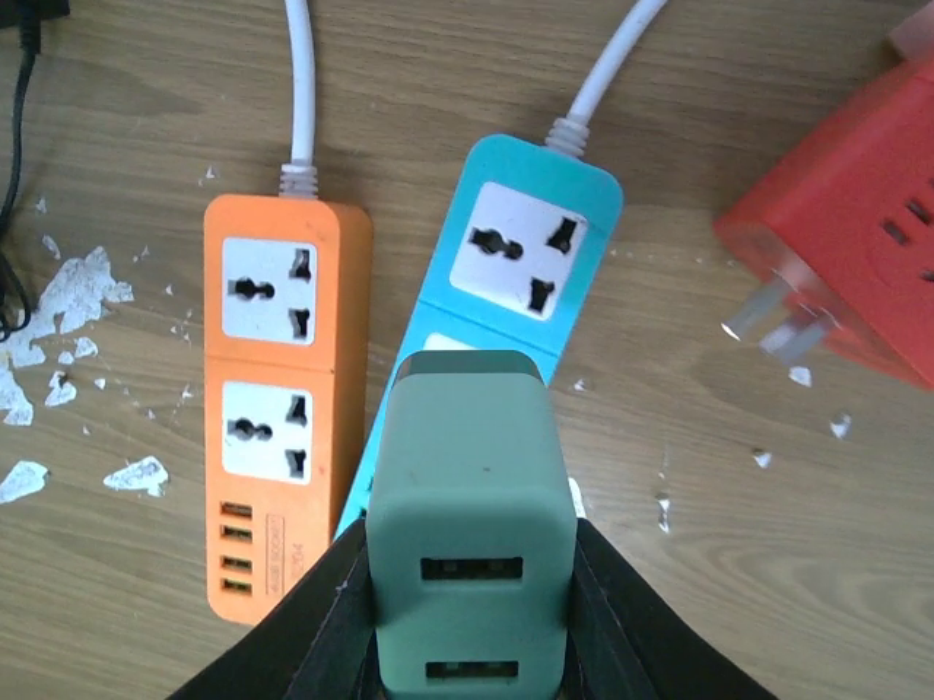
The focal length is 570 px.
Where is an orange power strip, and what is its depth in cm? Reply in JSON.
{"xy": [286, 261], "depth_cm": 18.7}
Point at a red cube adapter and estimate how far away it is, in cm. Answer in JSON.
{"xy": [835, 226], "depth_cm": 13.0}
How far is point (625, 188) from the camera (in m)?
0.19
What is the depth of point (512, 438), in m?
0.08
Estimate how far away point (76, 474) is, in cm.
25.7
